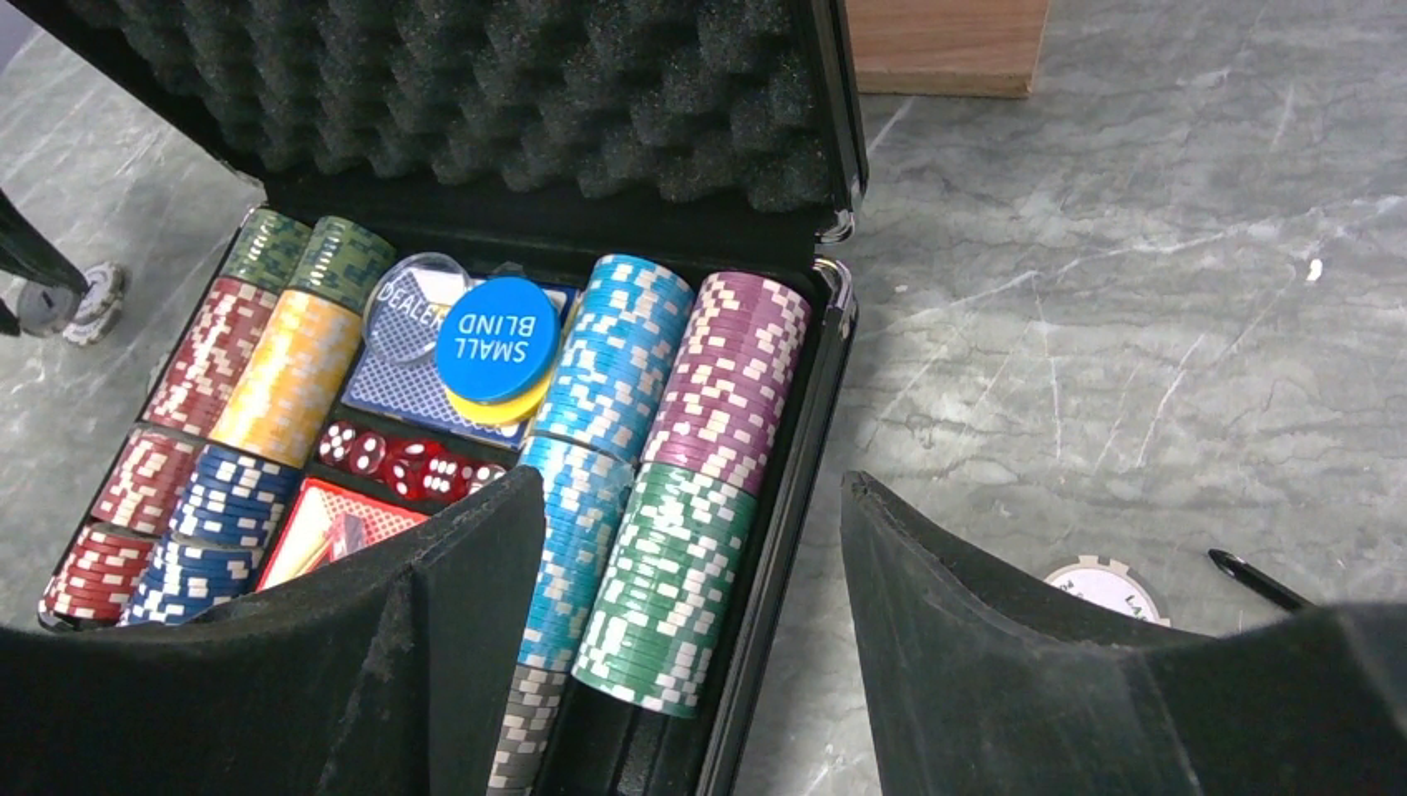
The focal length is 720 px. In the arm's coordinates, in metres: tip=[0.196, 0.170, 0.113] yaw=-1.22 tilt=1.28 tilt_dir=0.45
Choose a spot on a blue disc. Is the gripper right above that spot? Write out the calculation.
Blue disc: at (500, 332)
Spot straight below the gripper: (779, 550)
Error right in the image: about -0.100 m
Error up in the image: about 0.082 m
Image right, in the arm's axes = (cos(yaw), sin(yaw)) = (cos(-1.22), sin(-1.22)) = (0.344, -0.939)
Image up, in the arm's axes = (-sin(yaw), cos(yaw)) = (0.939, 0.344)
Move = error right * image right + error up * image up = -0.100 * (0.344, -0.939) + 0.082 * (0.939, 0.344) = (0.043, 0.122) m
Goal = tip + move = (0.196, 0.170) + (0.043, 0.122) = (0.239, 0.292) m
Distance to move = sqrt(0.043^2 + 0.122^2) = 0.129 m
Lined up (within 0.02 m)? 0.129 >= 0.02, so no
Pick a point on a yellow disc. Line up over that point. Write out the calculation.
Yellow disc: at (515, 410)
Spot straight below the gripper: (779, 550)
Error right in the image: about -0.095 m
Error up in the image: about 0.054 m
Image right, in the arm's axes = (cos(yaw), sin(yaw)) = (cos(-1.22), sin(-1.22)) = (0.344, -0.939)
Image up, in the arm's axes = (-sin(yaw), cos(yaw)) = (0.939, 0.344)
Move = error right * image right + error up * image up = -0.095 * (0.344, -0.939) + 0.054 * (0.939, 0.344) = (0.018, 0.108) m
Goal = tip + move = (0.196, 0.170) + (0.018, 0.108) = (0.214, 0.278) m
Distance to move = sqrt(0.018^2 + 0.108^2) = 0.109 m
Already lined up (within 0.02 m)? 0.109 >= 0.02, so no
